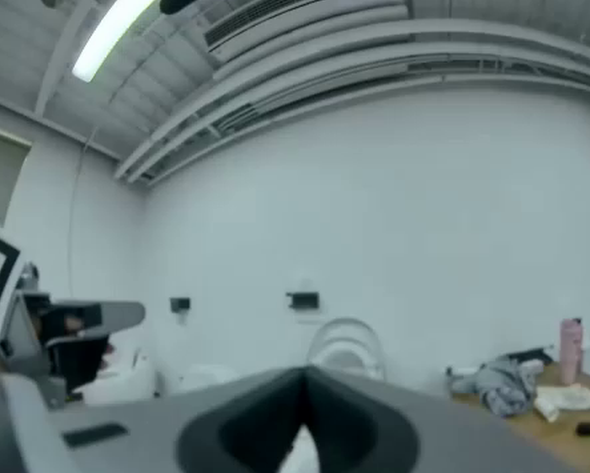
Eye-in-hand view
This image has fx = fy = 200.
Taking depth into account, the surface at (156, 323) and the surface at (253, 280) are 1.34 metres apart.
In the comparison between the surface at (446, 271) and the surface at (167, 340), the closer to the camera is the surface at (446, 271).
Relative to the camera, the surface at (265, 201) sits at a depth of 1.47 metres.
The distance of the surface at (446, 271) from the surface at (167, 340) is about 2.29 metres.
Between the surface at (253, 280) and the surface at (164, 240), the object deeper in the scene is the surface at (164, 240).
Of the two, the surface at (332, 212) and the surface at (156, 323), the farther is the surface at (156, 323).
